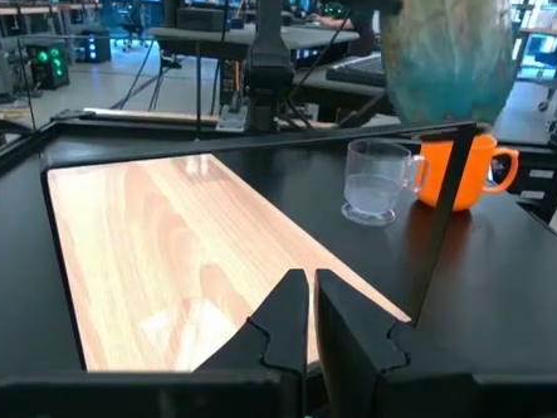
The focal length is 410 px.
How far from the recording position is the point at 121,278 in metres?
0.288

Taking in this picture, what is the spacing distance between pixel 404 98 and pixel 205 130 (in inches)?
18.34

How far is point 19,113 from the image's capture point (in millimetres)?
3433

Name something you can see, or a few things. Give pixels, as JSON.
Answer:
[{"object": "shelf", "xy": [170, 252]}]

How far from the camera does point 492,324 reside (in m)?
0.343

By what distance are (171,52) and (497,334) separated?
108.9cm

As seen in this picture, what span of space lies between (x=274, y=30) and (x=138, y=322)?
0.561 metres

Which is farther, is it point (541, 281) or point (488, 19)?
point (541, 281)

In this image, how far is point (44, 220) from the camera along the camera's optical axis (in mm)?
438

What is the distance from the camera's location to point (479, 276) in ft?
1.329

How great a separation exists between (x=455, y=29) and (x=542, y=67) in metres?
5.071

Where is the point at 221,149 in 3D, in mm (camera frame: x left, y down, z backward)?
(20, -21, -147)

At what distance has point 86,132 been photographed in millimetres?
709

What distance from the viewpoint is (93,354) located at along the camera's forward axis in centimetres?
22.4

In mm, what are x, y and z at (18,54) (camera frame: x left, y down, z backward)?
(2309, -1365, -3574)

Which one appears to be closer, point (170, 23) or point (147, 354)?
point (147, 354)

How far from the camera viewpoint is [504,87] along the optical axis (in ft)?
0.981

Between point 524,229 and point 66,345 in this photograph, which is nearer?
point 66,345
